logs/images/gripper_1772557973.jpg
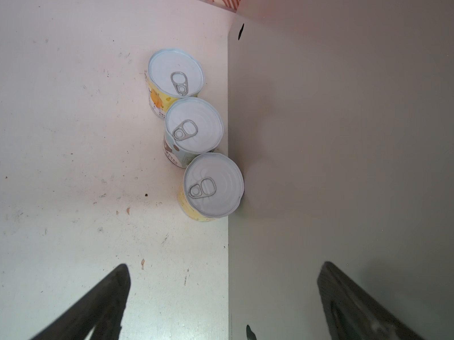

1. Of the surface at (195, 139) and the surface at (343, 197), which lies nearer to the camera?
the surface at (343, 197)
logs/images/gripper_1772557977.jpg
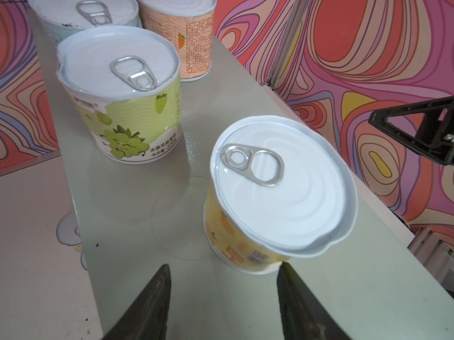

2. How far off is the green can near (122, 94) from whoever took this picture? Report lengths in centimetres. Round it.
~11 cm
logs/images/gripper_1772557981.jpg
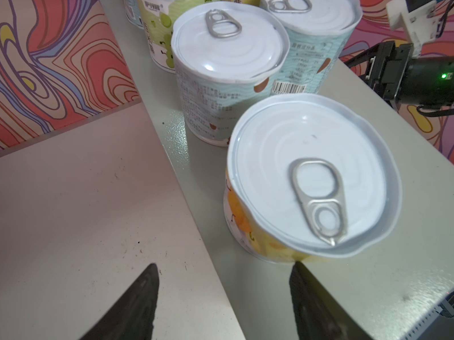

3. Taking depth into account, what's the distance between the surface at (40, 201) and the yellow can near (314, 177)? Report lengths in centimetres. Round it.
~65 cm
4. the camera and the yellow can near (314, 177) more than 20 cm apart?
no
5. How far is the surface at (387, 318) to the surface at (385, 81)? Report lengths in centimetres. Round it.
~27 cm
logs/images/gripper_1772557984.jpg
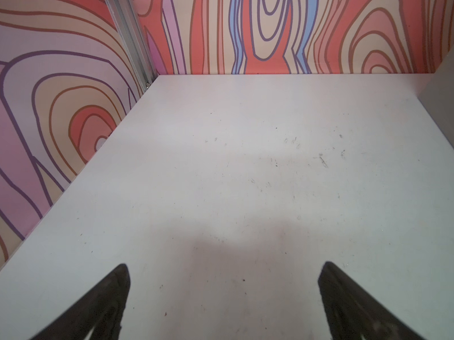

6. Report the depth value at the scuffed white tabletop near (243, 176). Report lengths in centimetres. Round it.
~23 cm
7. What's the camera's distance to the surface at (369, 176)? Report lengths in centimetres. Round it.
~21 cm
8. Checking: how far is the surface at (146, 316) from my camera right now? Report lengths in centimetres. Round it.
~15 cm
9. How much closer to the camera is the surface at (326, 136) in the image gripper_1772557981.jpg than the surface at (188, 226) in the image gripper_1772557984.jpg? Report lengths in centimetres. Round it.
10 cm
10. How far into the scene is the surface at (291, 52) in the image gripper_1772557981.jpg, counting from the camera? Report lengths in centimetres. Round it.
~14 cm
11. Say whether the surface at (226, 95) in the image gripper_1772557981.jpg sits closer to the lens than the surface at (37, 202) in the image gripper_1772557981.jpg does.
yes
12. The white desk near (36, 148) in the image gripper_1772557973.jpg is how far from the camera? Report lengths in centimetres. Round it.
~23 cm
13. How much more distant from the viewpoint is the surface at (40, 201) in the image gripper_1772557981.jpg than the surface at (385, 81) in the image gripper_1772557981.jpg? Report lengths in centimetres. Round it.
~22 cm
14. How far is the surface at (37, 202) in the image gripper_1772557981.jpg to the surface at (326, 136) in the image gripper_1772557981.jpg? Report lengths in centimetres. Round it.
~66 cm
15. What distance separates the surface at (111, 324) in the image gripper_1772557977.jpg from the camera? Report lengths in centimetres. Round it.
~11 cm
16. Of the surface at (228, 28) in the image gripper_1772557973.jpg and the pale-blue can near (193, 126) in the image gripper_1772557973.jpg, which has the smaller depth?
the pale-blue can near (193, 126) in the image gripper_1772557973.jpg
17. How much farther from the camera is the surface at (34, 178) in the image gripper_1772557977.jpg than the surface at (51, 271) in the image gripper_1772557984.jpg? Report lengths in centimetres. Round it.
30 cm
